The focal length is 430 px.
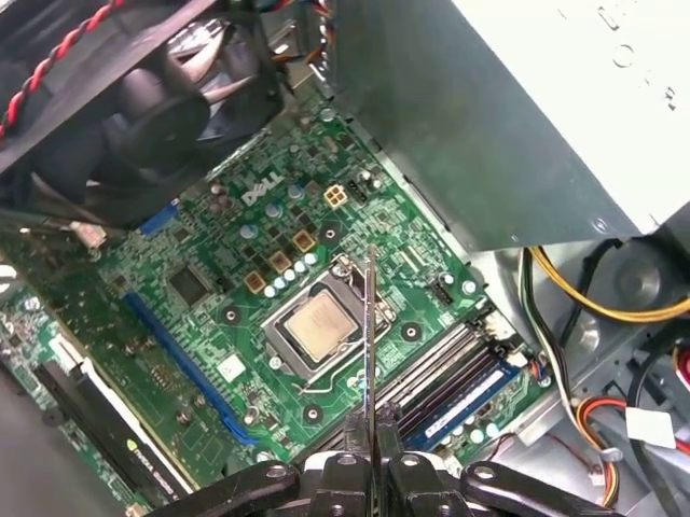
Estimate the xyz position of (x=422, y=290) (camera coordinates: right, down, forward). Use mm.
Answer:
(47, 15, 254)

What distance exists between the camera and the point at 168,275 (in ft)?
0.820

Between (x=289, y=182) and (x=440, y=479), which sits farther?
(x=289, y=182)

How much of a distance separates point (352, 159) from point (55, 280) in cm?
16.4

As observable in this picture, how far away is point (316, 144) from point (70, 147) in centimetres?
14.3

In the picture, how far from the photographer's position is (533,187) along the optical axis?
0.475ft

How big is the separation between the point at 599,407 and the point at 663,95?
177mm

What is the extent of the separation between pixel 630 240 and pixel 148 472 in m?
0.297

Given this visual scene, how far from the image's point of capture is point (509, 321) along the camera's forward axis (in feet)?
0.838

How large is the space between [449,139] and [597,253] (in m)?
0.155

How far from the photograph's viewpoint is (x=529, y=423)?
0.855 ft

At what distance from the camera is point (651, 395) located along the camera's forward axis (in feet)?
0.856

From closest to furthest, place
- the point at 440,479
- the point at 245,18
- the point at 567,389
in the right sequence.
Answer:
the point at 440,479 < the point at 245,18 < the point at 567,389

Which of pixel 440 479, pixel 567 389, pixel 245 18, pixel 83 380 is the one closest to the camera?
pixel 440 479

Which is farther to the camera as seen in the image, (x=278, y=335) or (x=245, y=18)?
(x=278, y=335)

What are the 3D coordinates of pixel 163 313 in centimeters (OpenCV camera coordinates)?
(-10.6, 2.9, 24.9)

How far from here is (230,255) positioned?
251 mm

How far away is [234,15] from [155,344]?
6.84 inches

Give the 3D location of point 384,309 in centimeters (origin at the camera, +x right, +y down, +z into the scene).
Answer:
(2.4, 2.7, 25.1)

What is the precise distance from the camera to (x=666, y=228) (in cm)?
25.4

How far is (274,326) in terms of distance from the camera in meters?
0.246

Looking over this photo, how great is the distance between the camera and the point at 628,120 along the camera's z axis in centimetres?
11.3

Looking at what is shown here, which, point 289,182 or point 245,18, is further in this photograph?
point 289,182
